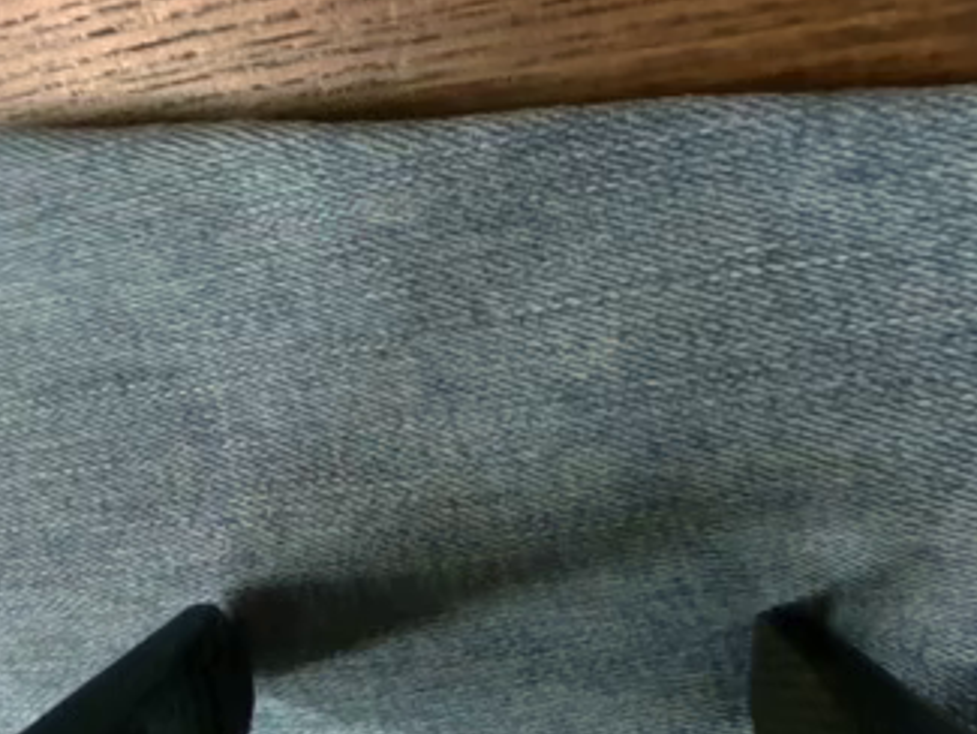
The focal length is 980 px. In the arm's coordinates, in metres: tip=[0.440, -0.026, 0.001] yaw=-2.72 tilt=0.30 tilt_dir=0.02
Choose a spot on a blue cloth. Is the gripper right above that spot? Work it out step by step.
Blue cloth: pixel (506, 392)
Where the gripper would land: (513, 626)
Offset right in the image: about -0.001 m
Offset up in the image: about 0.025 m
Image right, in the arm's axes = (cos(yaw), sin(yaw)) = (cos(-2.72), sin(-2.72)) = (-0.912, -0.409)
Image up, in the arm's axes = (-sin(yaw), cos(yaw)) = (0.409, -0.912)
Move = offset right * image right + offset up * image up = -0.001 * (-0.912, -0.409) + 0.025 * (0.409, -0.912) = (0.011, -0.022) m
Target = tip + move = (0.440, -0.026) + (0.011, -0.022) = (0.451, -0.048) m
Length of the move = sqrt(0.011^2 + (-0.022)^2) = 0.025 m
Lined up (within 0.02 m)? 0.025 >= 0.02, so no
